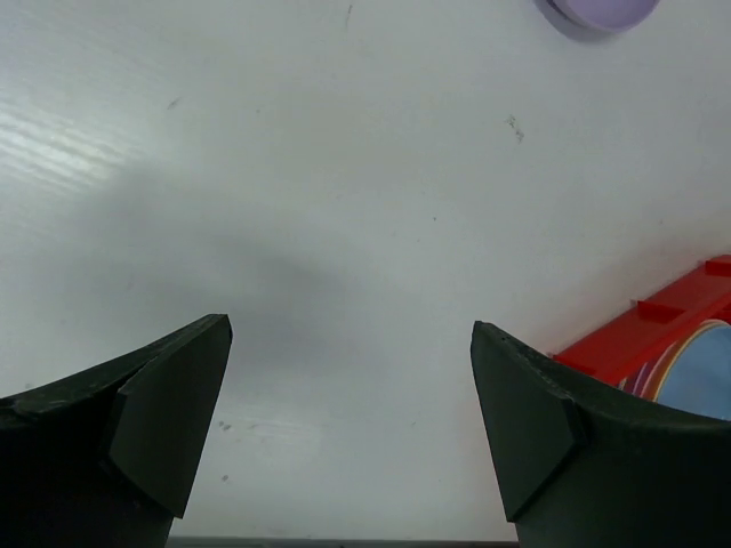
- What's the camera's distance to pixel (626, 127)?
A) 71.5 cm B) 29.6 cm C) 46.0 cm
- C
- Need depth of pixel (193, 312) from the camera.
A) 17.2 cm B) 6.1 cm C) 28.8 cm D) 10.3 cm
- C
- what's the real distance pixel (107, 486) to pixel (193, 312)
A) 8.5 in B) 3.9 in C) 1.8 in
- A
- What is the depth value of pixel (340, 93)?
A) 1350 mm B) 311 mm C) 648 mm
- B
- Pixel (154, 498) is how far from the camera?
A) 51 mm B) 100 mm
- B
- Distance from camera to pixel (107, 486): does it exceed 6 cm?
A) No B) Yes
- B
